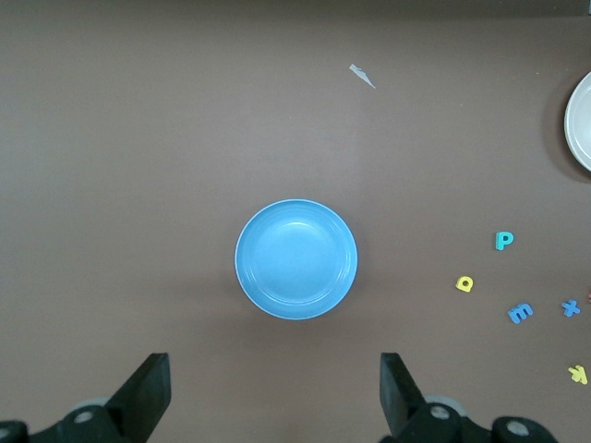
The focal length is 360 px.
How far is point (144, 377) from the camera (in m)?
0.13
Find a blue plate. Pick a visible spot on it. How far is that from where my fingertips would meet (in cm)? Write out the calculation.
Where the fingertips would meet: pixel (275, 360), depth ≈ 16.4 cm
Blue plate: pixel (296, 251), depth ≈ 59.5 cm
Ahead = object depth − fingertip depth = 59.5 − 16.4 = 43.1 cm
Right of the fingertips ≈ 0.8 cm
Down from the fingertips ≈ -1.9 cm
Total distance = √(ahead² + right² + down²) = √(43.1² + 0.8² + (-1.9)²) = 43.1 cm
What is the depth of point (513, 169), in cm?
60.1
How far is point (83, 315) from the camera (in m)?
0.60
